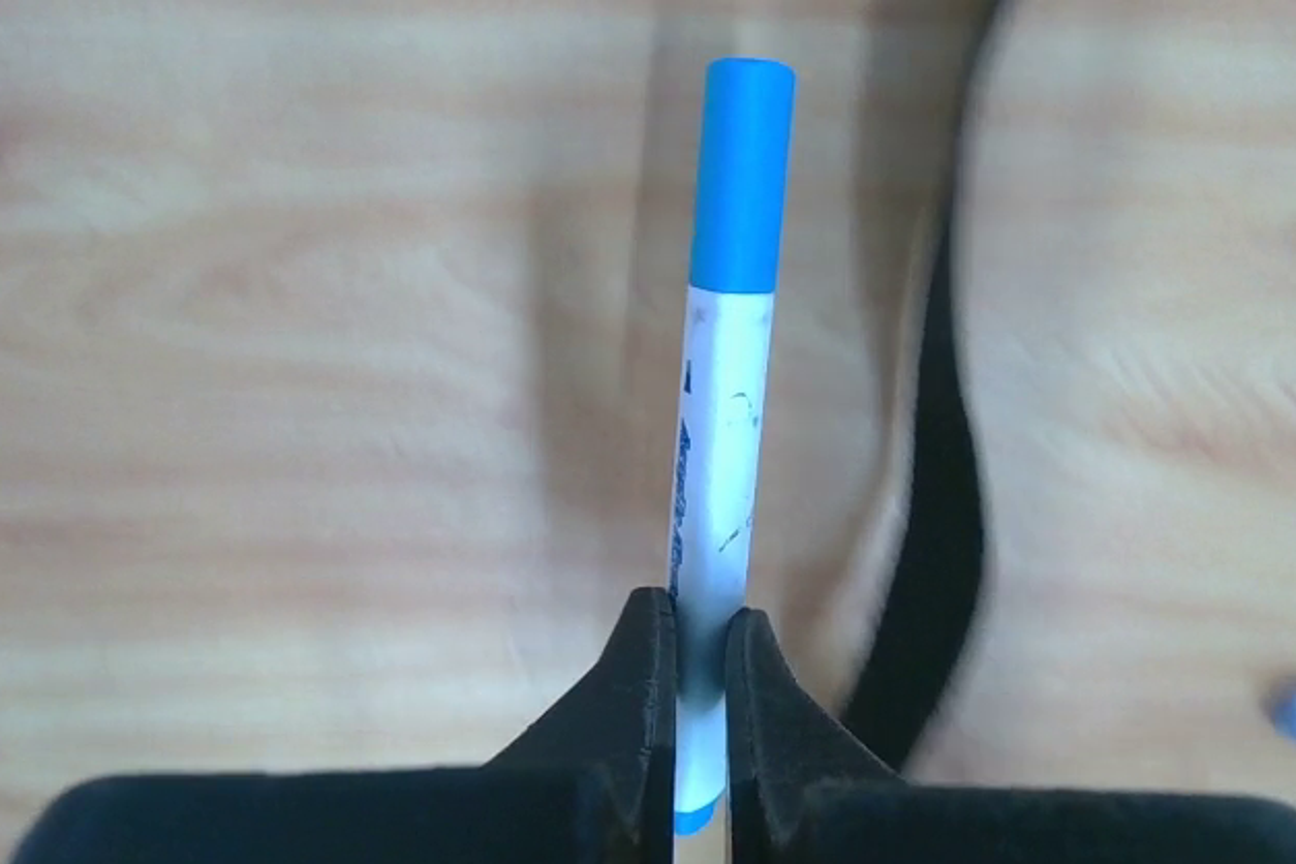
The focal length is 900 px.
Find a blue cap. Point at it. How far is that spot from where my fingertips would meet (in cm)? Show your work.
Where the fingertips would meet: pixel (708, 616), depth: about 14.9 cm
Blue cap: pixel (749, 102), depth: about 11.5 cm
Ahead = object depth - fingertip depth = 11.5 - 14.9 = -3.4 cm
Right of the fingertips: about 0.5 cm
Down from the fingertips: about -7.1 cm
Total distance = sqrt(ahead^2 + right^2 + down^2) = sqrt((-3.4)^2 + 0.5^2 + (-7.1)^2) = 7.9 cm
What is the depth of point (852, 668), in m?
0.183
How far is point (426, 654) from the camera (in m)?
0.176
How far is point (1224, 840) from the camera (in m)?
0.033
